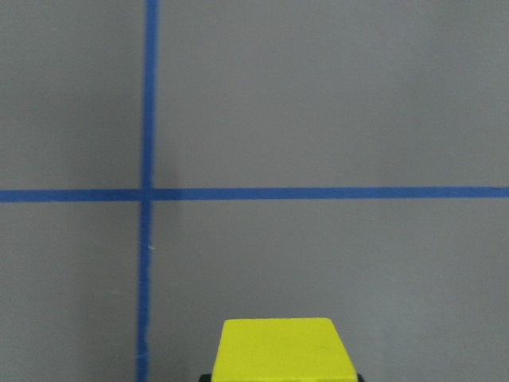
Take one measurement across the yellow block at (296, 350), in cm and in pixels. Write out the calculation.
Physical size ≈ 4.8 cm
Edges: (218, 350), (345, 350)
Size in pixels = 345 − 218 = 127 px
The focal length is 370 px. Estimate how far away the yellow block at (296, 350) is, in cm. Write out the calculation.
Depth = focal length × physical size / size in pixels = 370 × 4.8 / 127 = 14.0 cm
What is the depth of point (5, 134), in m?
0.292
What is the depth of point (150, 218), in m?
0.305
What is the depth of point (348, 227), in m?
0.319
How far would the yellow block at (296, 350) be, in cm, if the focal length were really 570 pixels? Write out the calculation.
Depth = focal length × physical size / size in pixels = 570 × 4.8 / 127 = 21.5 cm
